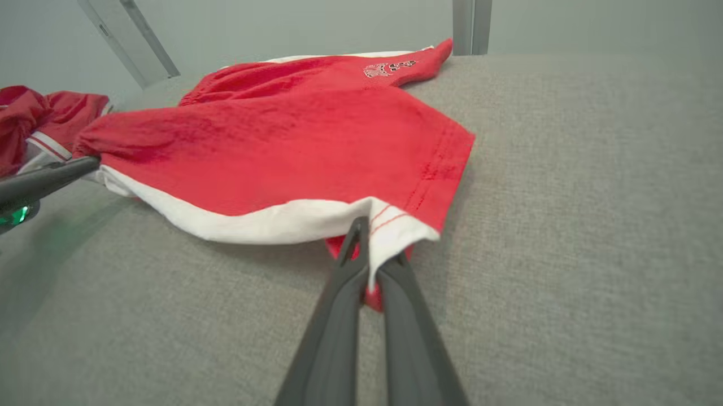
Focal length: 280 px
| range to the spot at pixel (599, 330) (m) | 0.110 |
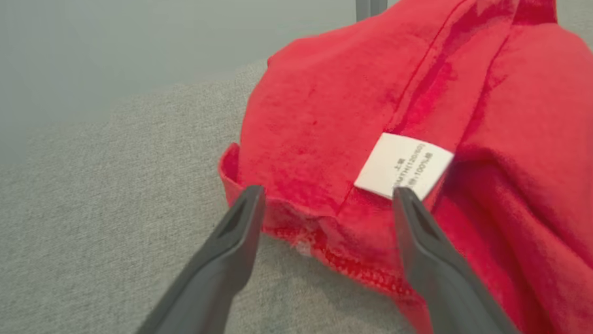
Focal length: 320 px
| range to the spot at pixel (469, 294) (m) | 0.064 |
